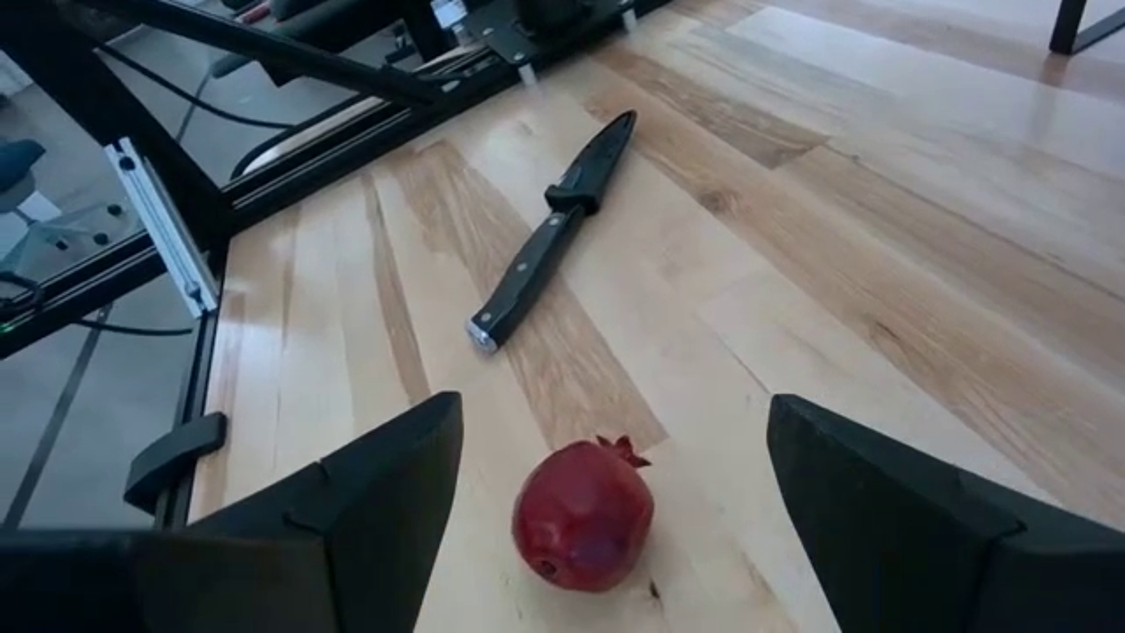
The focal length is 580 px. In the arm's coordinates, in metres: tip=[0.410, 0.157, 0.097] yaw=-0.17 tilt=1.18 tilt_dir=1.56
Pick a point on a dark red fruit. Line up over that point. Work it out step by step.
Dark red fruit: at (584, 516)
Going straight down, the gripper lands at: (722, 606)
Offset right in the image ≈ -0.031 m
Offset up in the image ≈ 0.018 m
Image right, in the arm's axes = (cos(yaw), sin(yaw)) = (cos(-0.17), sin(-0.17)) = (0.986, -0.169)
Image up, in the arm's axes = (-sin(yaw), cos(yaw)) = (0.169, 0.986)
Move = offset right × image right + offset up × image up = -0.031 × (0.986, -0.169) + 0.018 × (0.169, 0.986) = (-0.028, 0.023) m
New position = tip + move = (0.410, 0.157) + (-0.028, 0.023) = (0.382, 0.180) m
Distance to move = √((-0.028)² + 0.023²) = 0.036 m
Lined up to begin with (within 0.02 m)? 0.036 ≥ 0.02, so no
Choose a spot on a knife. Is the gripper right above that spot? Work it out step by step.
Knife: at (549, 229)
Going straight down, the gripper lands at: (722, 606)
Offset right in the image ≈ -0.054 m
Offset up in the image ≈ 0.203 m
Image right, in the arm's axes = (cos(yaw), sin(yaw)) = (cos(-0.17), sin(-0.17)) = (0.986, -0.169)
Image up, in the arm's axes = (-sin(yaw), cos(yaw)) = (0.169, 0.986)
Move = offset right × image right + offset up × image up = -0.054 × (0.986, -0.169) + 0.203 × (0.169, 0.986) = (-0.019, 0.209) m
New position = tip + move = (0.410, 0.157) + (-0.019, 0.209) = (0.391, 0.366) m
Distance to move = √((-0.019)² + 0.209²) = 0.210 m
Lined up (within 0.02 m)? 0.210 ≥ 0.02, so no
